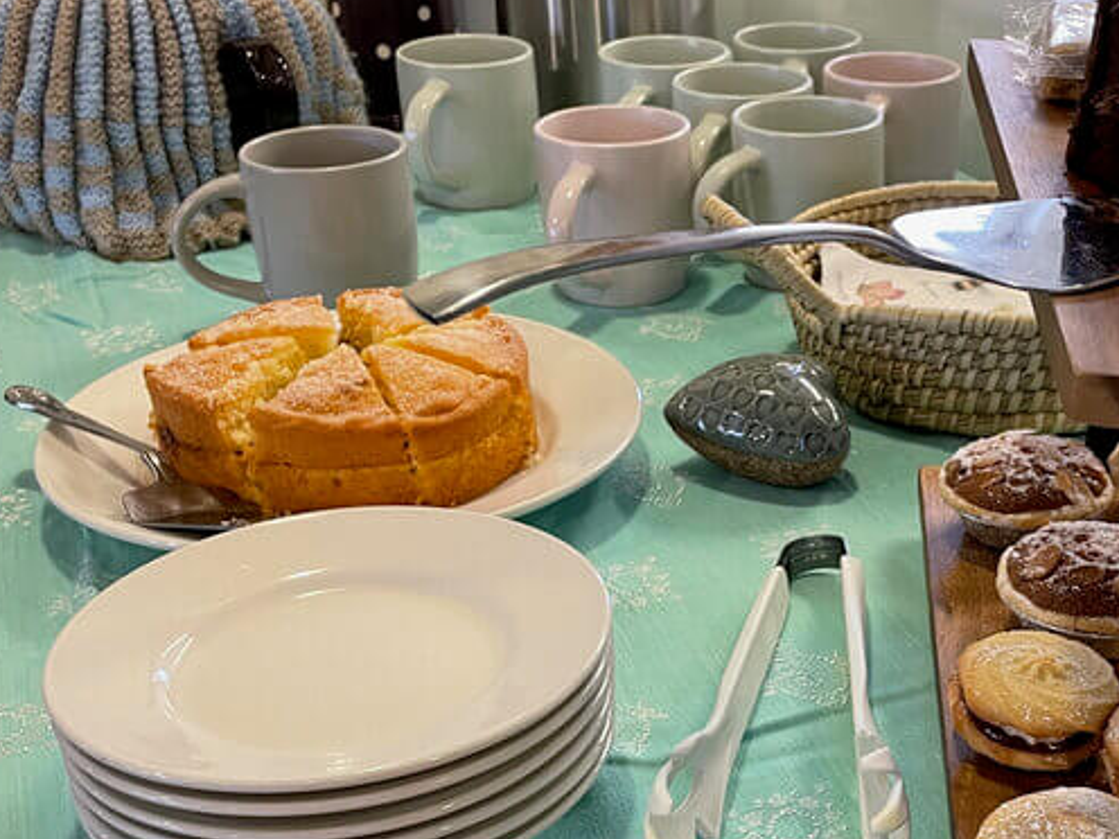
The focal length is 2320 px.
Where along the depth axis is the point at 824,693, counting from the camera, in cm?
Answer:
Approximately 98.8 centimetres.
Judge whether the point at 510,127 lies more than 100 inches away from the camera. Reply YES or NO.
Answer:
NO
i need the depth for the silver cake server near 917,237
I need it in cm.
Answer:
It's about 75.4 centimetres away.
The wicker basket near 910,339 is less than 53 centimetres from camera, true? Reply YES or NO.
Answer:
NO
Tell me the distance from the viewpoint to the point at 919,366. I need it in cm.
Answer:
116.7 centimetres, roughly.
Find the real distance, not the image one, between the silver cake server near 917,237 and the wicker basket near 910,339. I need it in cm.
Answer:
Roughly 39.9 centimetres.
